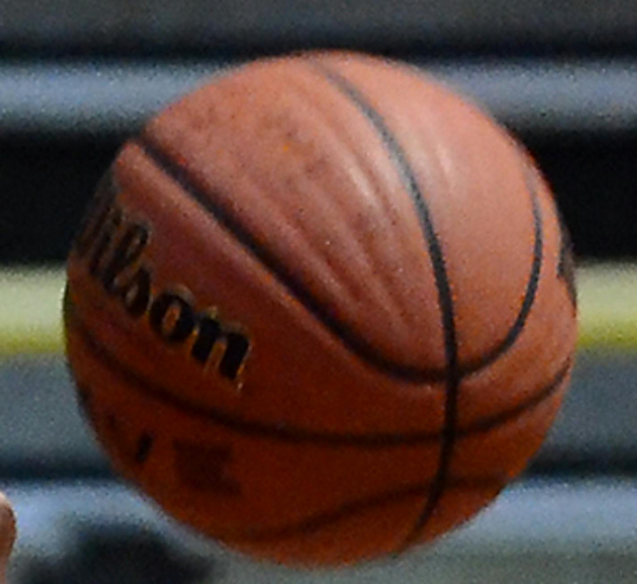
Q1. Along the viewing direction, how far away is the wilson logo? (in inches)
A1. 32.7 inches

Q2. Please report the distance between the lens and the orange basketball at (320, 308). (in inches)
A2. 31.9 inches

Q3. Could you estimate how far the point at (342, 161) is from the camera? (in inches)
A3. 32.4 inches

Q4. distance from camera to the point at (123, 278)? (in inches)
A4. 33.0 inches

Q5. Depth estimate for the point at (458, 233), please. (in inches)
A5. 32.4 inches

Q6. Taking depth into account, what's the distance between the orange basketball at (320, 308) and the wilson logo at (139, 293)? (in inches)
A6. 3.4 inches

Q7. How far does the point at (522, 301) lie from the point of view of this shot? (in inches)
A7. 33.0 inches

